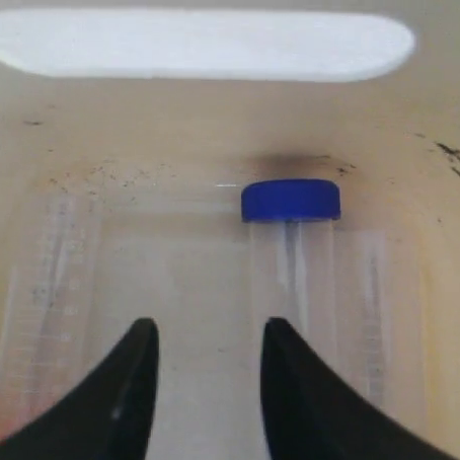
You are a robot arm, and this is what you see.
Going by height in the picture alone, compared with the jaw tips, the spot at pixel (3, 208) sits higher.
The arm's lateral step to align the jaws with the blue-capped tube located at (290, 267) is 3 centimeters to the right.
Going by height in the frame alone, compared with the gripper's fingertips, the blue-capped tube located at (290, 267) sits higher.
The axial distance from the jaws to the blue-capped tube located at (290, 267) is 7 centimeters.
